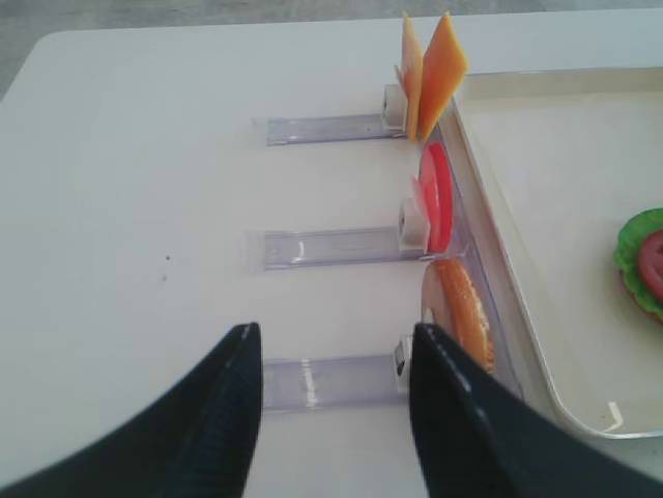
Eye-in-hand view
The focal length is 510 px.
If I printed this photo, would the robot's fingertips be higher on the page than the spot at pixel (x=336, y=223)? No.
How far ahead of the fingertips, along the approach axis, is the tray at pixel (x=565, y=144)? About 36.8 cm, forward only.
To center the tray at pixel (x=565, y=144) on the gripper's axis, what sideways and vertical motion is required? It's 22.0 cm to the right and 3.3 cm down.
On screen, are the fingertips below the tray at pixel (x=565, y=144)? Yes.
